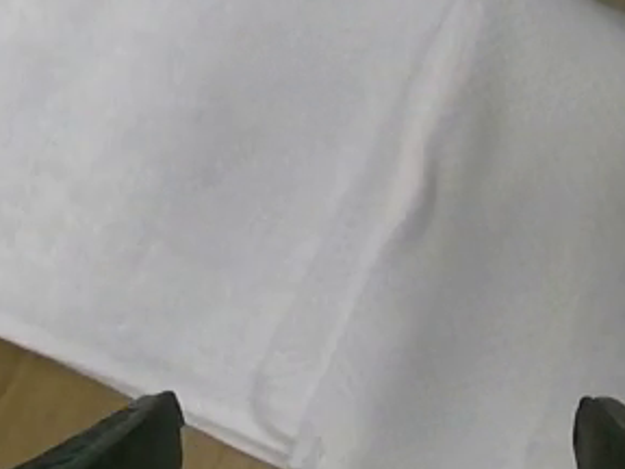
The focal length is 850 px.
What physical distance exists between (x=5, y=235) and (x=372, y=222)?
5.58 inches

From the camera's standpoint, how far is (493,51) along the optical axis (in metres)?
0.32

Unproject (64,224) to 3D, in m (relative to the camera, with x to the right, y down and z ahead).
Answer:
(-0.094, -0.003, 0.340)

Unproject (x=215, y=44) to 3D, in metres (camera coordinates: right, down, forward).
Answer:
(-0.037, -0.073, 0.346)

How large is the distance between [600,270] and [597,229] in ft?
0.05

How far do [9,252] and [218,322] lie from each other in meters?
0.09

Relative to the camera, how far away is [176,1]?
1.152 feet

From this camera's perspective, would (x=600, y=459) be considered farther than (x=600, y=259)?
No

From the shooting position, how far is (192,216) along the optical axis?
13.16 inches

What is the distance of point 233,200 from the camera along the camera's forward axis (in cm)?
33.3

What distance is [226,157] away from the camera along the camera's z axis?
1.105 feet

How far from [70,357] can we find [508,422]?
16.5 centimetres

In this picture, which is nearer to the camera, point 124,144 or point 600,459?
point 600,459

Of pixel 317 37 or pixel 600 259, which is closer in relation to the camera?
pixel 600 259

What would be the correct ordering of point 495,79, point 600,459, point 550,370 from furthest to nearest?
point 495,79
point 550,370
point 600,459

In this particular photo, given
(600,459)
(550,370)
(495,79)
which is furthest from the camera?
(495,79)

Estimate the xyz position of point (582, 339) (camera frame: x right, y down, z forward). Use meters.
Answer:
(0.093, 0.036, 0.282)

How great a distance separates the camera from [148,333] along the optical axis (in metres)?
0.33

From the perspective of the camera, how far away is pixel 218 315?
1.064 feet

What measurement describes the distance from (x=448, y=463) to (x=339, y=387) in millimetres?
49

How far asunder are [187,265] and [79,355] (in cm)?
5.2

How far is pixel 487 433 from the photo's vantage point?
281mm

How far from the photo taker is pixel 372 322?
0.31 metres
